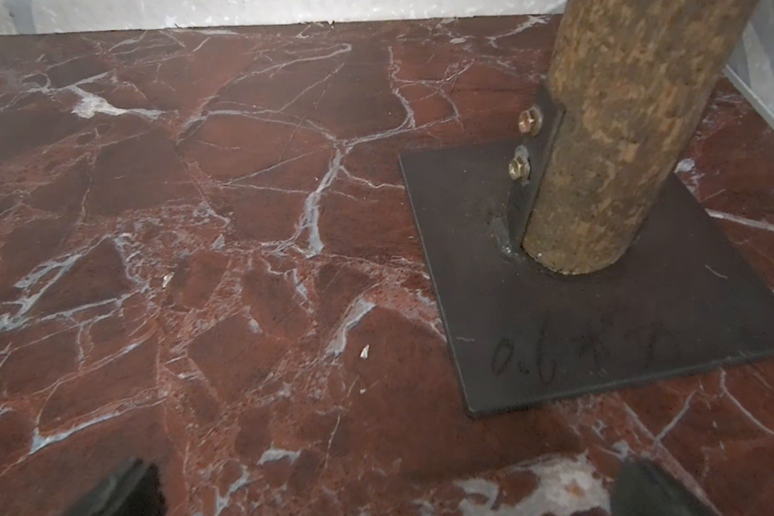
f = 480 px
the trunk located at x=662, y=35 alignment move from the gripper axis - 8 centimetres right, then 7 centimetres up
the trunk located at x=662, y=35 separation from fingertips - 13 centimetres
